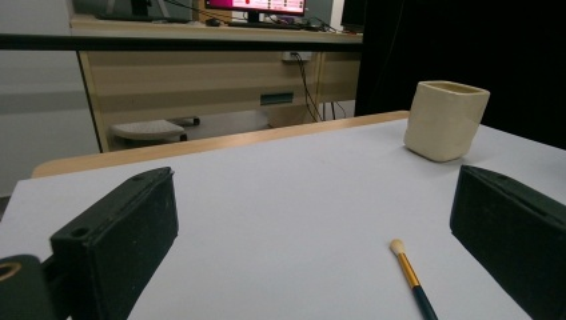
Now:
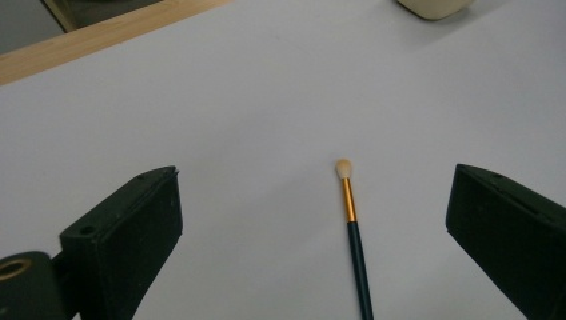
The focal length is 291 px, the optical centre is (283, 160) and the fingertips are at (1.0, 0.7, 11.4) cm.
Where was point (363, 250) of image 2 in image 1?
[433, 311]
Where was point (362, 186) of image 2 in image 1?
[417, 261]
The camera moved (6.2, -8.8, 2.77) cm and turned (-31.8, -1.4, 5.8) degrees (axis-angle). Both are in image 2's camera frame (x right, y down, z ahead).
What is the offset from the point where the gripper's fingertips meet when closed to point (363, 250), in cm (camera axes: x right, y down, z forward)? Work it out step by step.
Match in image 1: (433, 311)
Lens distortion: small
With the camera's turn undone = (433, 311) rotated by (31.8, 1.4, -5.8) degrees = (432, 124)
Parallax in y = 124 - 250 = -126 px
Pixels from centre = 124 - 160 = -36 px
Depth = (focal length × move down - pixels from centre × move ahead) / parallax = (291 × (-8.8) - (-36) × 2.77) / (-126) = (-2560.8 - (-99.72)) / (-126) = -2461.08 / (-126) = 19.5 cm
Right of the camera = (x - centre x) × depth / focal length = (363 - 283) × 19.5 / 291 = 5.4 cm
Down from the camera = (y - centre y) × depth / focal length = (250 - 160) × 19.5 / 291 = 6.0 cm
Offset = (right, down, depth) - fingertips = (5.4, 6.0, 19.5) - (1.0, 0.7, 11.4) = (4.4, 5.3, 8.1) cm
Is that point where the fingertips would close? no
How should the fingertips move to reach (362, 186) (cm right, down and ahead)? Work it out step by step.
Match in image 1: (417, 261)
Lens distortion: small
With the camera's turn undone = (417, 261) rotated by (31.8, 1.4, -5.8) degrees = (424, 81)
Parallax in y = 81 - 186 = -105 px
Pixels from centre = 81 - 160 = -79 px
Depth = (focal length × move down - pixels from centre × move ahead) / parallax = (291 × (-8.8) - (-79) × 2.77) / (-105) = (-2560.8 - (-218.83)) / (-105) = -2341.97 / (-105) = 22.3 cm
Right of the camera = (x - centre x) × depth / focal length = (362 - 283) × 22.3 / 291 = 6.1 cm
Down from the camera = (y - centre y) × depth / focal length = (186 - 160) × 22.3 / 291 = 2.0 cm
Offset = (right, down, depth) - fingertips = (6.1, 2.0, 22.3) - (1.0, 0.7, 11.4) = (5.1, 1.3, 10.9) cm
Is that point where the fingertips would close? no
